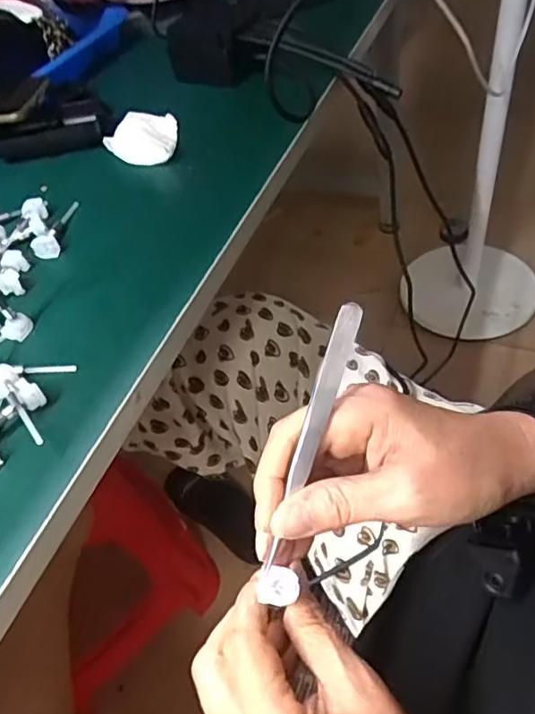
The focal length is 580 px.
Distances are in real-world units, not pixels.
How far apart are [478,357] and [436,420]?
3.036 ft

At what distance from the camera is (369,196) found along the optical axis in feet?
4.197

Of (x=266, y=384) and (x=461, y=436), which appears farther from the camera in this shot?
(x=266, y=384)

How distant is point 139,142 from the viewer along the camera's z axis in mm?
497

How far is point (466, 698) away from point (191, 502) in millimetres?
731

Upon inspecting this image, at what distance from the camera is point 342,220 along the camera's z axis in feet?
4.672

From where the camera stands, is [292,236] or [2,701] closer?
[2,701]

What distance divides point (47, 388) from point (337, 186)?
1033 mm

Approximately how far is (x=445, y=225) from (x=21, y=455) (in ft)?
1.607

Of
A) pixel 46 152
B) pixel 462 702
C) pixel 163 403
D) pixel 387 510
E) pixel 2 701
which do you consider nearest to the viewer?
pixel 387 510

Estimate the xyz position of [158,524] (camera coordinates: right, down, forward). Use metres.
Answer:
(-0.167, 0.257, 0.884)

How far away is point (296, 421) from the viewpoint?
0.857 feet

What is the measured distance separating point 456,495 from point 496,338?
0.982 meters

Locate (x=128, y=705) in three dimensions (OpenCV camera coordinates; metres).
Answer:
(-0.206, 0.516, 0.855)

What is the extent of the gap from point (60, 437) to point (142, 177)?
0.262m

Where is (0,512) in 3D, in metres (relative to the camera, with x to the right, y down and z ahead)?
(-0.137, 0.080, 0.296)

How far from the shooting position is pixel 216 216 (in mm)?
474

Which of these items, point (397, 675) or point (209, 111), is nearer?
point (397, 675)

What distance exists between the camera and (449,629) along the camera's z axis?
0.337 metres

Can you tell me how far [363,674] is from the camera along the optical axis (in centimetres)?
24.8

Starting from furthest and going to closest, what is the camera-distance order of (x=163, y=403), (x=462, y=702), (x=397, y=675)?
(x=163, y=403) → (x=397, y=675) → (x=462, y=702)

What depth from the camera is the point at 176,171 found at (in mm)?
482

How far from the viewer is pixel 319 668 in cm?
25.0
